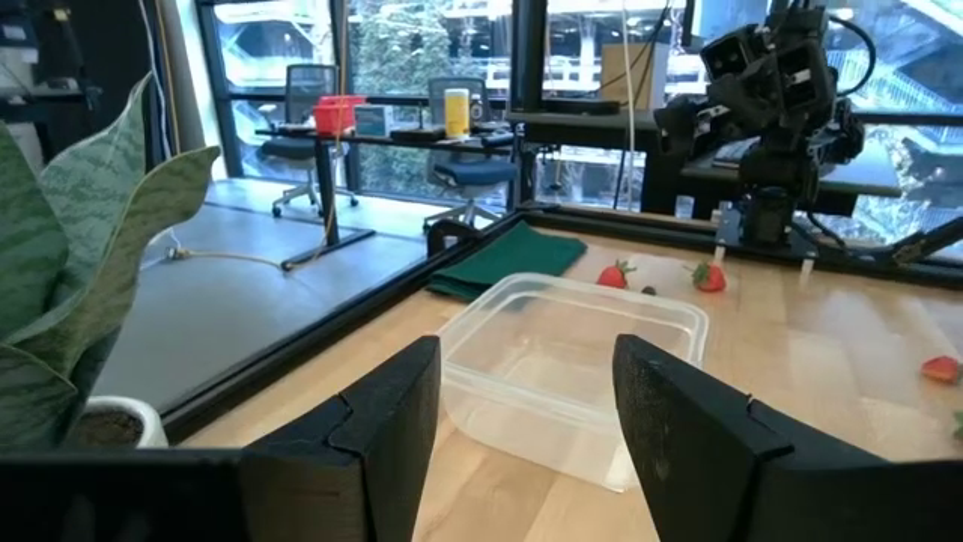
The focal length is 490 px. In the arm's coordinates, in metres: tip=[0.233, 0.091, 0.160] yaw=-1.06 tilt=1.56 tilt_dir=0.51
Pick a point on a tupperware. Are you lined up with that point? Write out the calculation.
Tupperware: at (580, 339)
Spot straight below the gripper: below the image
Offset right in the image ≈ 0.079 m
Offset up in the image ≈ 0.296 m
Image right, in the arm's axes = (cos(yaw), sin(yaw)) = (cos(-1.06), sin(-1.06)) = (0.489, -0.872)
Image up, in the arm's axes = (-sin(yaw), cos(yaw)) = (0.872, 0.489)
Move = offset right × image right + offset up × image up = 0.079 × (0.489, -0.872) + 0.296 × (0.872, 0.489) = (0.297, 0.076) m
New position = tip + move = (0.233, 0.091) + (0.297, 0.076) = (0.530, 0.167) m
Length of the move = √(0.297² + 0.076²) = 0.307 m
Lined up (within 0.02 m)? 0.307 ≥ 0.02, so no
